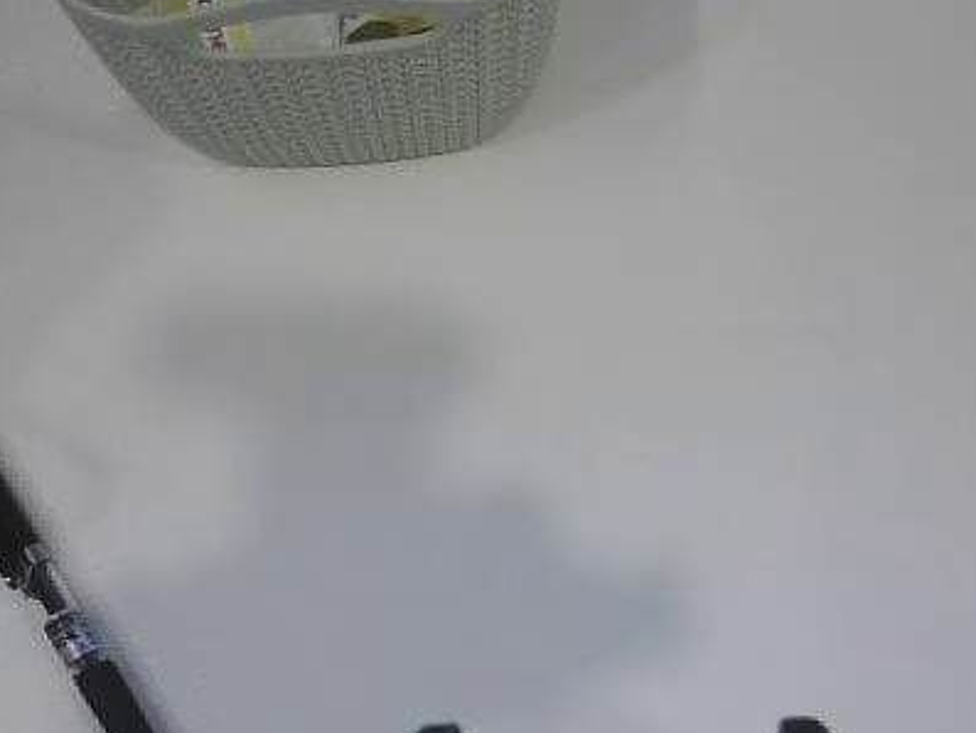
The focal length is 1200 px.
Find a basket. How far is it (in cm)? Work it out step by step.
Position in the image: (325, 72)
Edges: (104, 63), (544, 63)
Apparent size = 544 - 104 = 440 px
Physical size ≈ 13.0 cm
Distance = focal length · physical size / apparent size = 1200 · 13.0 / 440 = 35.5 cm
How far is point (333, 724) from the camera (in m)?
0.359
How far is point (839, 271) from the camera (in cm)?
41.2
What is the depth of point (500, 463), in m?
0.386
